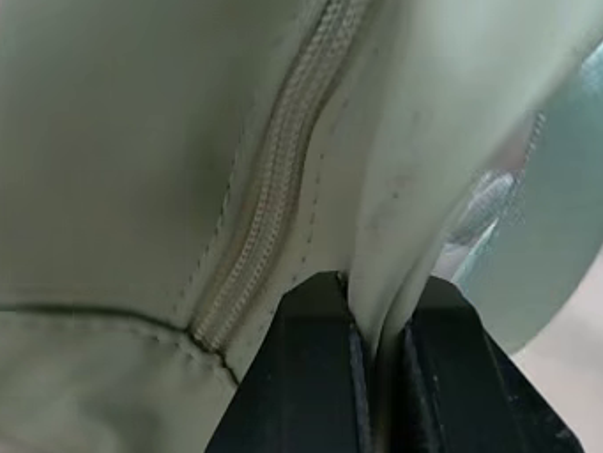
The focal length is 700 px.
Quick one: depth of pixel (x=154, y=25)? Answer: 9.8 cm
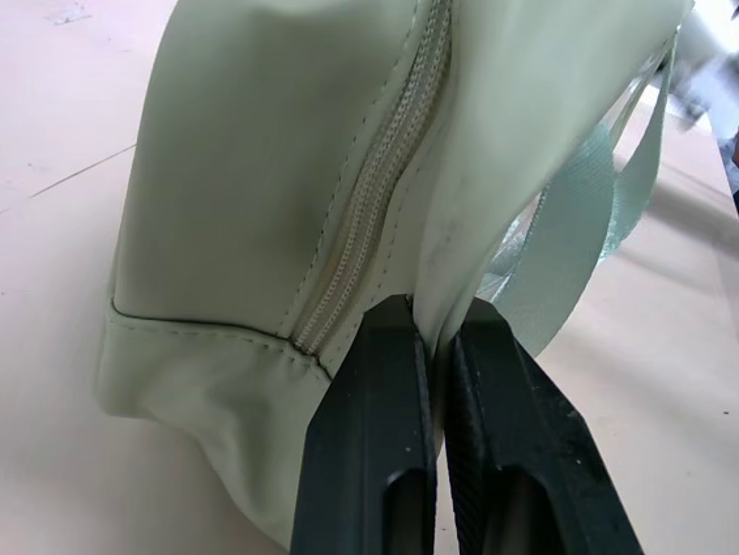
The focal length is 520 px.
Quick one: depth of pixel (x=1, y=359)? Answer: 17.4 cm
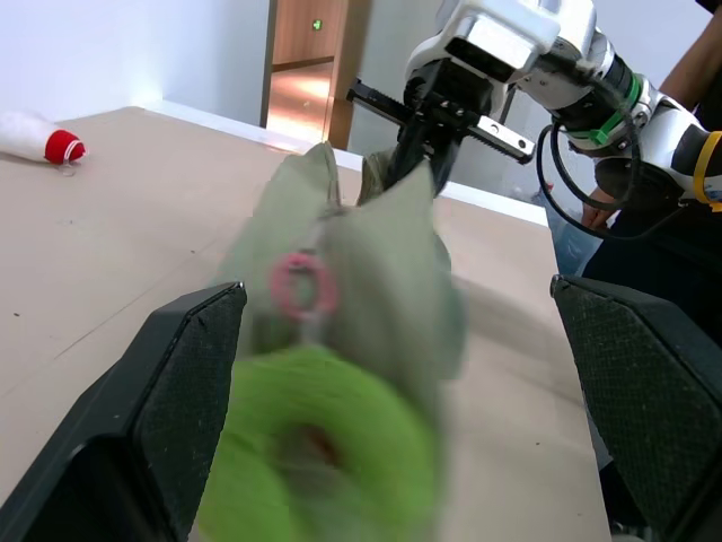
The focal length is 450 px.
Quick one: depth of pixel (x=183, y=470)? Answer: 6.8 cm
